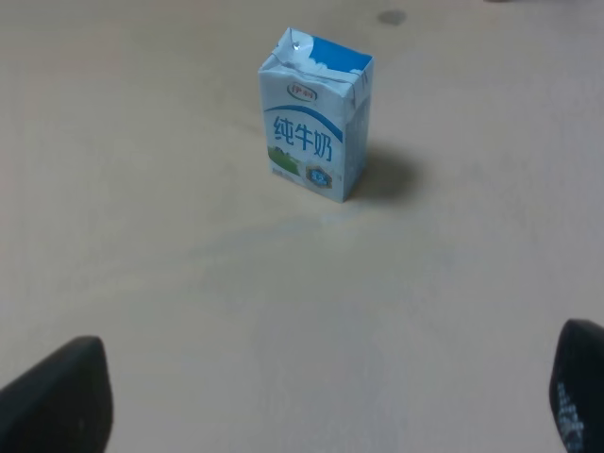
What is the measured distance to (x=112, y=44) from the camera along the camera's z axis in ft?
1.72

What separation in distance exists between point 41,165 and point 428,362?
1.056 feet

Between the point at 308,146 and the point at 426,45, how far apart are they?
0.627 ft

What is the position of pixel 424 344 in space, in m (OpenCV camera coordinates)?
(0.077, 0.076, 0.362)

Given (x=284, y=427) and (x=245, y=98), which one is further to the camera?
(x=245, y=98)

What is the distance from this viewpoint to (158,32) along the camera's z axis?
531 mm

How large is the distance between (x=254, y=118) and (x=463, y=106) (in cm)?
17.1

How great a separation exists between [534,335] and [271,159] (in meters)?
0.21

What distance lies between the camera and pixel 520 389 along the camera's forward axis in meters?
0.34

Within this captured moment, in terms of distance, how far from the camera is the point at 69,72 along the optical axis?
0.50 meters

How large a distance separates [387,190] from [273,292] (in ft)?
0.39

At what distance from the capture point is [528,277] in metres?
0.38

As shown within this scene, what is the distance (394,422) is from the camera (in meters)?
0.34

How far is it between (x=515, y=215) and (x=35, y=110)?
389mm

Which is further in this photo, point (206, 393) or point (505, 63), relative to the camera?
point (505, 63)

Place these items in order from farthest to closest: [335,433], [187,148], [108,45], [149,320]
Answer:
[108,45]
[187,148]
[149,320]
[335,433]

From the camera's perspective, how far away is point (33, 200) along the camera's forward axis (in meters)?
0.43

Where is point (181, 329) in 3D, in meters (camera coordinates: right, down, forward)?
(-0.077, 0.069, 0.371)

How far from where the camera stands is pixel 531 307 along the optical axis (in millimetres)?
373

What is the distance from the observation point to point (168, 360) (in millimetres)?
360

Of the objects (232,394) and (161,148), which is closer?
(232,394)

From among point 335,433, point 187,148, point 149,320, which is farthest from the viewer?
point 187,148

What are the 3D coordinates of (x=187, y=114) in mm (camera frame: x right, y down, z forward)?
(-94, -90, 475)
